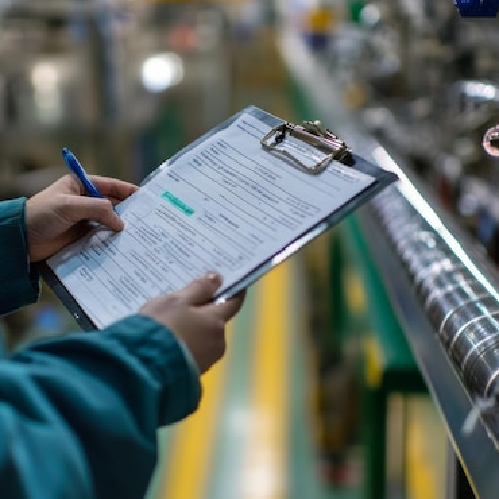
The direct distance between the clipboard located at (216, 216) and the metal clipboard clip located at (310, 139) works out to 0.4ft.
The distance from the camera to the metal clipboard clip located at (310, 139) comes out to 4.5ft.
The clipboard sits 4.4ft from the camera.
